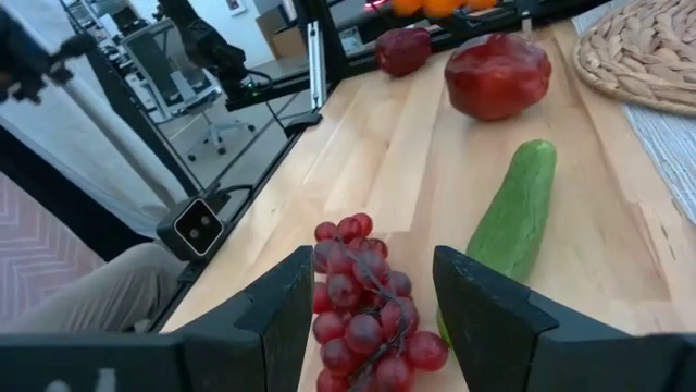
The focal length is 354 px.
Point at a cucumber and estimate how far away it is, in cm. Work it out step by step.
Pixel: (506, 213)
Edge pixels: (496, 194), (547, 217)
Span in the image = √((547 - 496)² + (217 - 194)²) = 56 px
Physical span ≈ 3.2 cm
Depth = focal length × physical span / span in the image = 354 × 3.2 / 56 = 20.2 cm
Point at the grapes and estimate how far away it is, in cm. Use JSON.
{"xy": [365, 307], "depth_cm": 19.4}
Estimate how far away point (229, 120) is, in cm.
363.9
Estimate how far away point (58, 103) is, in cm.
177.0
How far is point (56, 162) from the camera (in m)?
1.739
